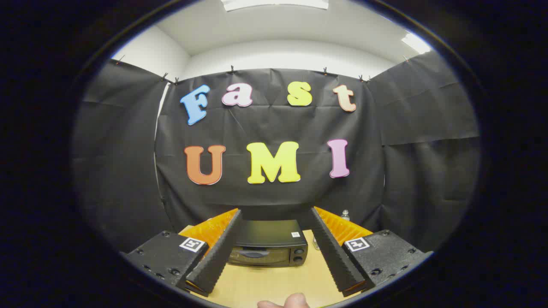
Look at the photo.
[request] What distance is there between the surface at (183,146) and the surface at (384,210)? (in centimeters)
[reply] 173.1cm.
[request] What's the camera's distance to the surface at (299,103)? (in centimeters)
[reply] 94.0cm.
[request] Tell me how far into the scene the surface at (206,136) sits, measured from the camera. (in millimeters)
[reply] 871mm.
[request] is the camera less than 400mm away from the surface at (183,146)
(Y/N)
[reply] N.
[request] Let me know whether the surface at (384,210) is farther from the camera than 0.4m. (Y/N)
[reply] Y.
